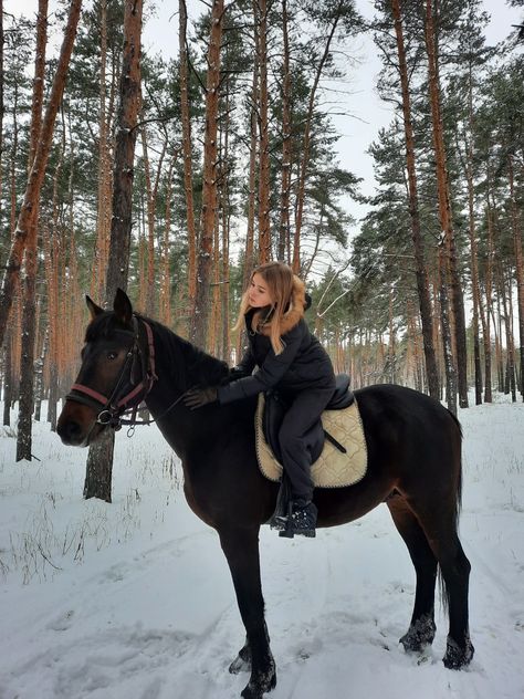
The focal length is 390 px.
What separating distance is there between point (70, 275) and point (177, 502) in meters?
24.1

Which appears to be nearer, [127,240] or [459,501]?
[459,501]

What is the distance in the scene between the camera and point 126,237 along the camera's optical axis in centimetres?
693

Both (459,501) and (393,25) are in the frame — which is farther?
(393,25)

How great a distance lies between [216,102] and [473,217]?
17888 mm

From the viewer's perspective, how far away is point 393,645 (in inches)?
123

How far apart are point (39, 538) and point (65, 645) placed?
8.27 feet

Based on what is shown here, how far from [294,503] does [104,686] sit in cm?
181

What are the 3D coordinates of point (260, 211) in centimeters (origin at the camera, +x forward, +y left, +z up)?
(1138, 5, 402)

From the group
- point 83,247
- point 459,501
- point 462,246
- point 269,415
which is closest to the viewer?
point 269,415

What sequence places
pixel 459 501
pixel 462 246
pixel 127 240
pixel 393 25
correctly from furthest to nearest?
pixel 462 246, pixel 393 25, pixel 127 240, pixel 459 501

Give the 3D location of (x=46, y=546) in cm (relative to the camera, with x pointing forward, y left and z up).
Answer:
(483, 267, -245)

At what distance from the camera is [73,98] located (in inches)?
663

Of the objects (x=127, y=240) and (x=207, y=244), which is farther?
(x=207, y=244)

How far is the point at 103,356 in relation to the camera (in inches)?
103

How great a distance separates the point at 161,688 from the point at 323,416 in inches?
85.6

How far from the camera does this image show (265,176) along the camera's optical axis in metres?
11.4

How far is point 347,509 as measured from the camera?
10.0 ft

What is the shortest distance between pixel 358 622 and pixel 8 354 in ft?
84.5

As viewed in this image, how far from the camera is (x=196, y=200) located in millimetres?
19328

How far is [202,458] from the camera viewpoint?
9.33 feet

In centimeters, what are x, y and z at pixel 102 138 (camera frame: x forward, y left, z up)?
(1538, 631, 832)

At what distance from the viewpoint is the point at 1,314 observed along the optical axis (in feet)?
22.3
